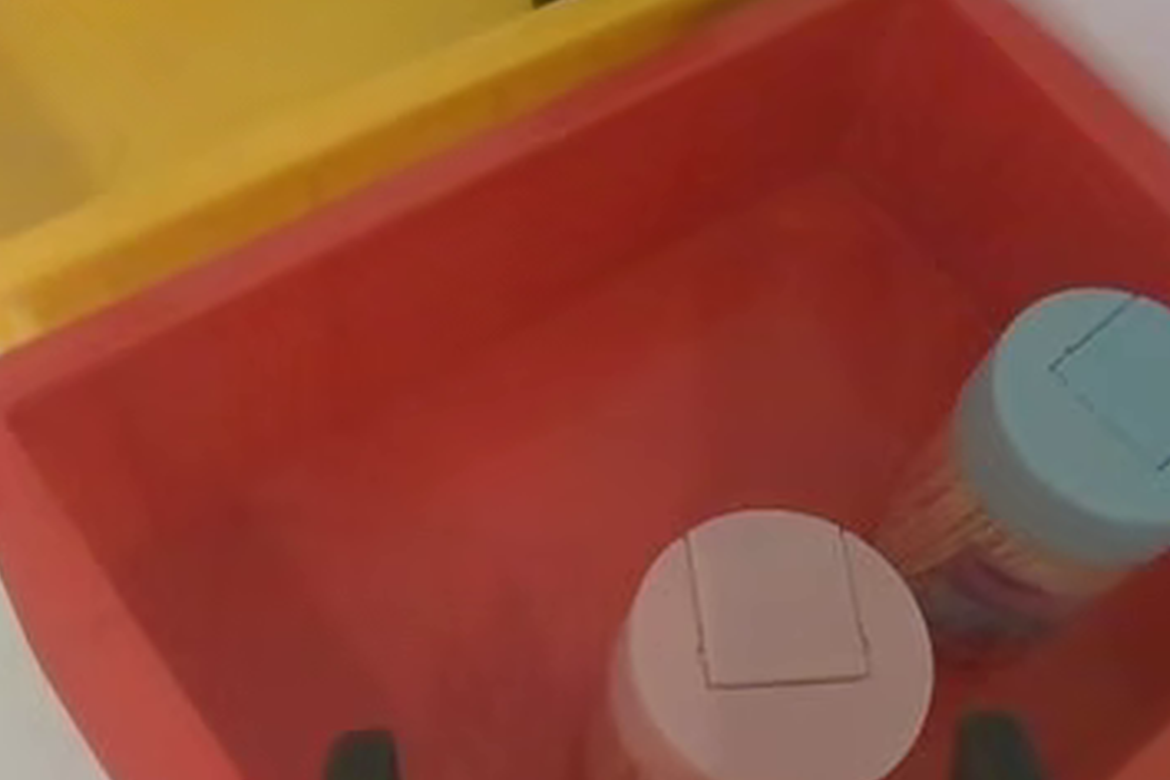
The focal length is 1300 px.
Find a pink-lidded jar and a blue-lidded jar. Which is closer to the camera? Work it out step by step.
Pink-lidded jar: pixel (768, 699), depth ≈ 20.1 cm
Blue-lidded jar: pixel (1092, 437), depth ≈ 23.0 cm
Compare the depths: 20.1 < 23.0
Closer to the camera: pink-lidded jar
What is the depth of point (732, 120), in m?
0.30
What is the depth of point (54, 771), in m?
0.26
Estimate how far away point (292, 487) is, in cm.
29.2
